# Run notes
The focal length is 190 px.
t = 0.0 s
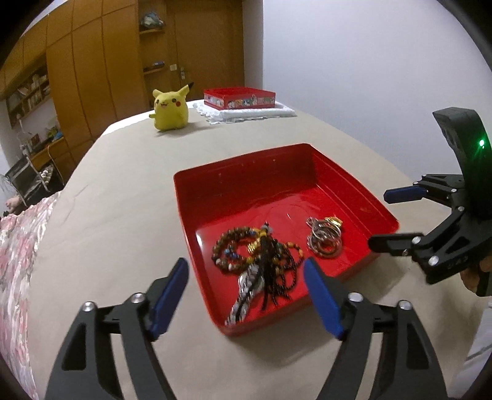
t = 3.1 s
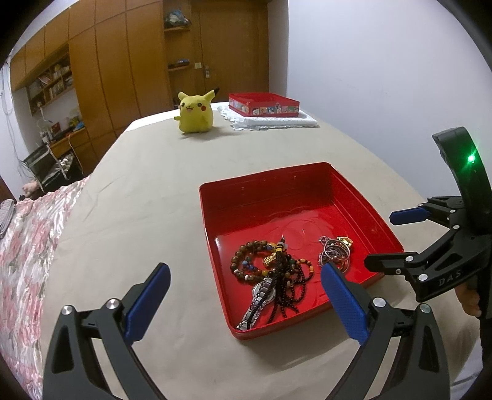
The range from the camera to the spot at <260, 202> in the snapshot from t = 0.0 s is 31.5 cm.
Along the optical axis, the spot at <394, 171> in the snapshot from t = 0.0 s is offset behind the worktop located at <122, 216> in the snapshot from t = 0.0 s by 11.0 cm.
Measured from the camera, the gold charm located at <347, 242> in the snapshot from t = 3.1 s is 27.6 cm away.
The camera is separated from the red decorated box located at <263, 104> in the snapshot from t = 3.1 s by 64.1 cm.
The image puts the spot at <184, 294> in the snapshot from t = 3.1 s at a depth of 23.2 cm.
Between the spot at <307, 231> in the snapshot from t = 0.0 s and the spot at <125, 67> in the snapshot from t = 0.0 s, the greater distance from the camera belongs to the spot at <125, 67> in the snapshot from t = 0.0 s.
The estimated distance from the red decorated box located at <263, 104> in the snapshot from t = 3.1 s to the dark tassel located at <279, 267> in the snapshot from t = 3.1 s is 62.0 cm.
